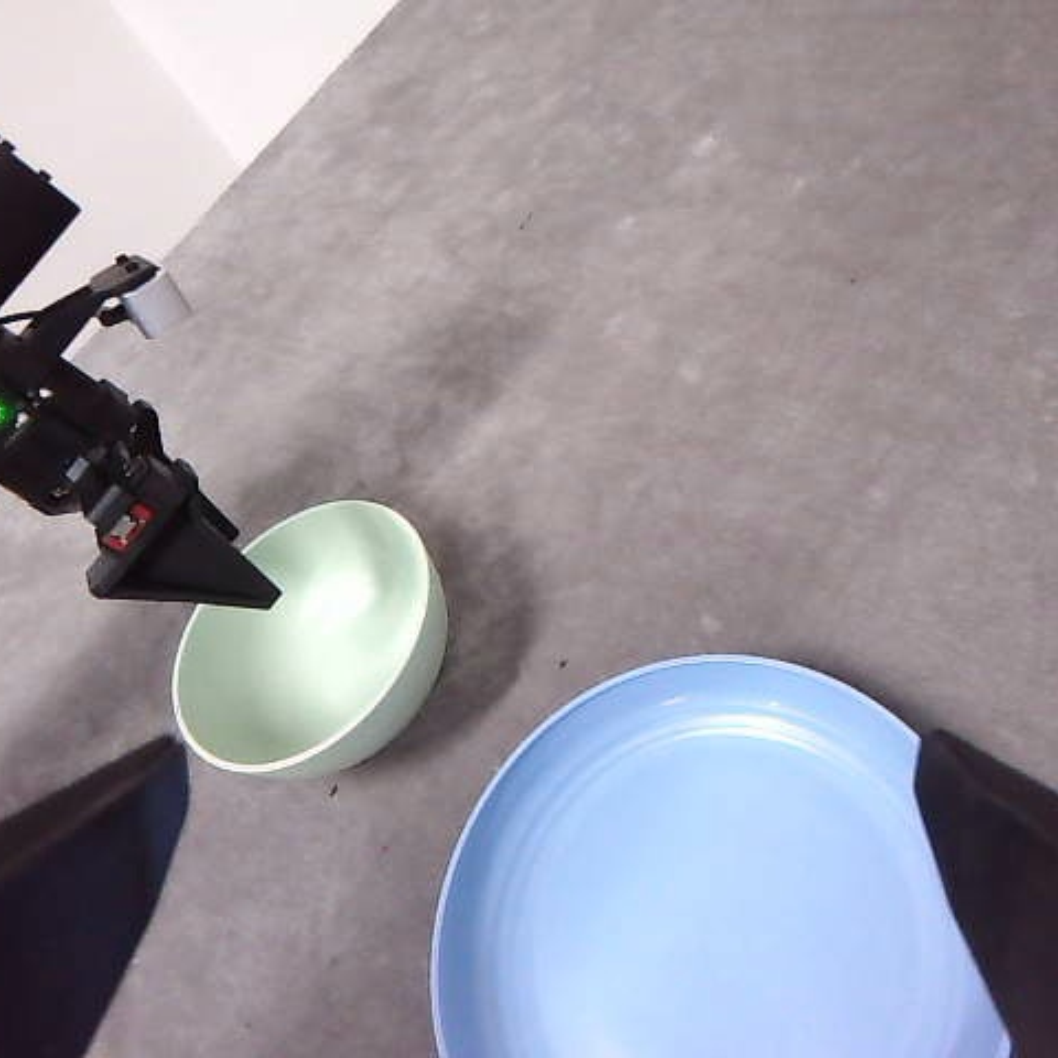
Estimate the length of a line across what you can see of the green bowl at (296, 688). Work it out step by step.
True span ~ 13.4 cm
Opposite edges: (219, 766), (414, 529)
Apparent span = sqrt((414 - 219)**2 + (766 - 529)**2) = 307 px
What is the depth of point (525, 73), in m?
0.747
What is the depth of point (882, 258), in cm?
49.7
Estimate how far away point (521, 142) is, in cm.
69.9
